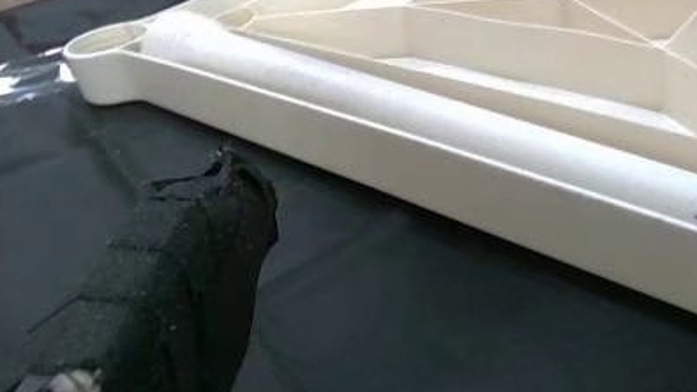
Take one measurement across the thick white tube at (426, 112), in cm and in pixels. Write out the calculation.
Physical size ≈ 1.9 cm
Edge pixels: (419, 136), (432, 94)
Size in pixels = √((432 − 419)² + (136 − 94)²) = 44 px
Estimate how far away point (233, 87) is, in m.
0.356
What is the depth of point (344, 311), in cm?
26.1
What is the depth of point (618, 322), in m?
0.234
